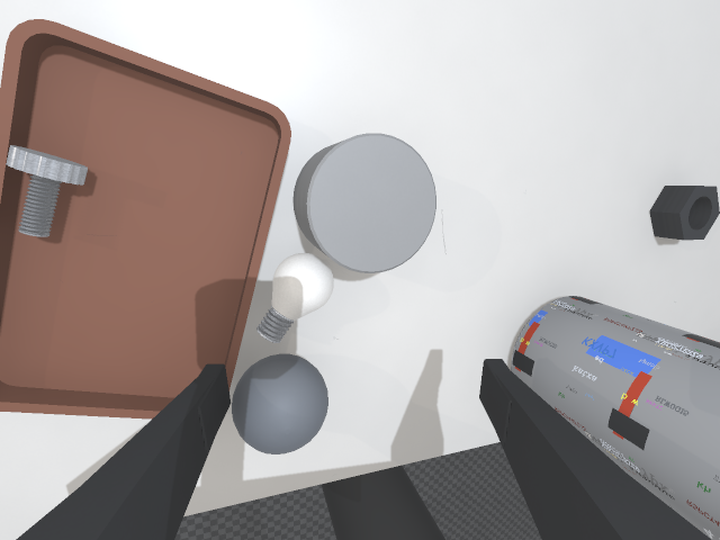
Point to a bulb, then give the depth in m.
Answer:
(296, 293), 0.140 m

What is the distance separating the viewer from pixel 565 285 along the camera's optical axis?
0.217 metres

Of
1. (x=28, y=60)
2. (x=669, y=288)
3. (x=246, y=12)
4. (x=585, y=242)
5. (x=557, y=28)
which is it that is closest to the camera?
(x=28, y=60)

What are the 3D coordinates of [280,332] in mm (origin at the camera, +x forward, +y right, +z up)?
(149, -33, -26)

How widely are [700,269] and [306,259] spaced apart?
28.6cm

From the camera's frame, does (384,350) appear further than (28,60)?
Yes

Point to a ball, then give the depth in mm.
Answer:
(279, 404), 134 mm

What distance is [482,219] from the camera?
188 millimetres

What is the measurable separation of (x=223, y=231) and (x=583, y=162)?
0.635ft

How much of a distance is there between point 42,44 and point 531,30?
197mm

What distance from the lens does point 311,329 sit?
0.171 meters

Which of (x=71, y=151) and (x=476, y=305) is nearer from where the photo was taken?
(x=71, y=151)

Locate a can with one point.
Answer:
(633, 396)

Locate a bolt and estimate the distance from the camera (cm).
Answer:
(43, 186), 11.5 cm

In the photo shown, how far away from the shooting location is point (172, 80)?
0.124 m

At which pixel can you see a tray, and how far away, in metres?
(131, 226), 0.136 metres

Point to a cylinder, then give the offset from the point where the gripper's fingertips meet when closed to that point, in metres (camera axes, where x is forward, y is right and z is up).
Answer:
(366, 201), offset (-0.012, 0.004, 0.069)

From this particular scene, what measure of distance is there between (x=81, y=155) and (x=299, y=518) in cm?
152.9

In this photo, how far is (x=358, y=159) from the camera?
0.126m

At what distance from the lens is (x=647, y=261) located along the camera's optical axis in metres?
0.236

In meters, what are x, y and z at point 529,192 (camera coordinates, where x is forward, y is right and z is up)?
(0.194, 0.091, 0.041)

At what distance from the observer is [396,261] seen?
139mm

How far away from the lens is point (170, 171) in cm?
13.6
